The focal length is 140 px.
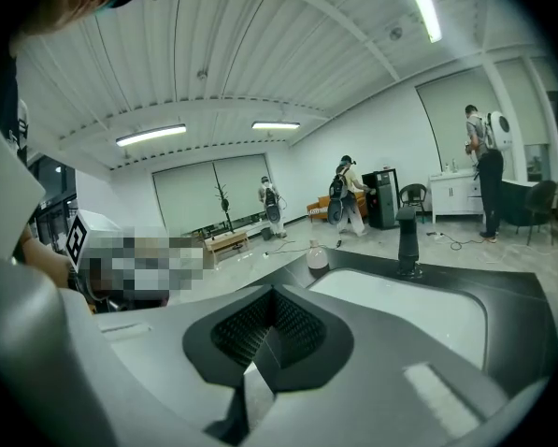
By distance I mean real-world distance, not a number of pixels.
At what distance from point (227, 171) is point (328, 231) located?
10.595 ft

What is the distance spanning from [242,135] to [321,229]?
3180 millimetres

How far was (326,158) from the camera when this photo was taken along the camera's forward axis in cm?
370.7

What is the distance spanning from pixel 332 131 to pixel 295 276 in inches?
160.39

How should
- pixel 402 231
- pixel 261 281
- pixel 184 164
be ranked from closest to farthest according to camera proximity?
pixel 402 231 < pixel 261 281 < pixel 184 164

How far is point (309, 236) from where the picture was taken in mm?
3036

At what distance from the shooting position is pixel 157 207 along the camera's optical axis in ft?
9.79

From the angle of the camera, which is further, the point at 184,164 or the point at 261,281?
the point at 184,164

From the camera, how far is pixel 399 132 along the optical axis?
199.9cm

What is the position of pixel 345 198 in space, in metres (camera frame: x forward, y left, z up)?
(2.229, -1.116, 0.412)

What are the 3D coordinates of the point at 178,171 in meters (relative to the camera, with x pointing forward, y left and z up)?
(3.209, 2.735, 1.390)

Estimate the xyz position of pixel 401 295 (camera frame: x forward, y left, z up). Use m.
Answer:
(0.243, -0.277, -0.164)

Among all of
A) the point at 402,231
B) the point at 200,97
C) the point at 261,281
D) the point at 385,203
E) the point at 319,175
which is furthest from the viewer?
the point at 319,175

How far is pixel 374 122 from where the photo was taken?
2.32 m

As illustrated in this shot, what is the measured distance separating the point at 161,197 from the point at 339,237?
14.333 feet

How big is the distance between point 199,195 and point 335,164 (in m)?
3.84

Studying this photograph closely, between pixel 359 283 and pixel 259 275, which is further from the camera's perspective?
pixel 259 275

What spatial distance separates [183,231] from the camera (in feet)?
11.21

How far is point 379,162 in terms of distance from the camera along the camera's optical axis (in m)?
2.59

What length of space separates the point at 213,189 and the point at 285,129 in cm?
269.9

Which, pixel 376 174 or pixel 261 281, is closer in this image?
pixel 261 281

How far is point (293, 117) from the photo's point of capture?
3.00 meters

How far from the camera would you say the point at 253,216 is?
4.37 metres
